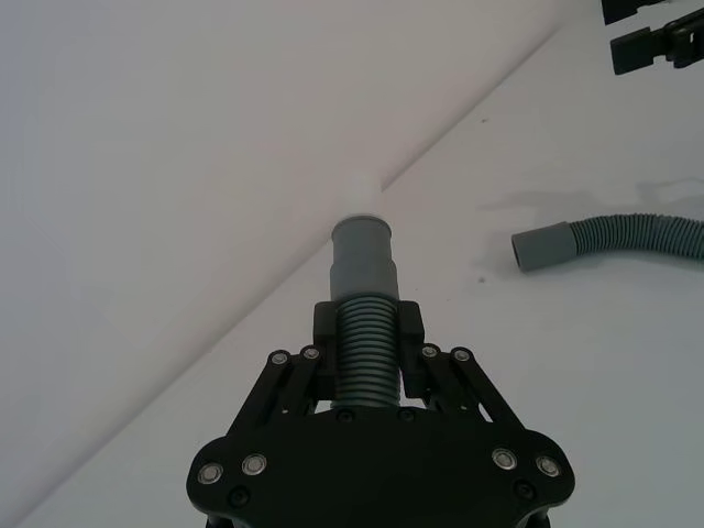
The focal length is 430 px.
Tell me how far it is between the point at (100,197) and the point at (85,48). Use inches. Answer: I get 3.6 inches.
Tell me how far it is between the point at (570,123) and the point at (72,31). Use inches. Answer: I get 18.8 inches.
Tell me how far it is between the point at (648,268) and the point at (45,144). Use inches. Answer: I get 15.7 inches.
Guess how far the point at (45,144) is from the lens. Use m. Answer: Estimated at 0.260 meters.
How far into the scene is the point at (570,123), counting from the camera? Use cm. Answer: Roughly 48.9 centimeters.
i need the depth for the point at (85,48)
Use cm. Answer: It's roughly 26.2 centimeters from the lens.
